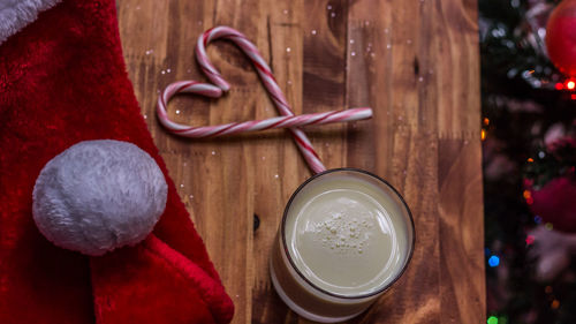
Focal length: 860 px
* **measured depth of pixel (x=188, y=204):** 57.9 cm
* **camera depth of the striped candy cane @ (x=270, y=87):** 59.0 cm
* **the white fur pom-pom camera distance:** 49.0 cm
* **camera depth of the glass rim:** 52.9 cm
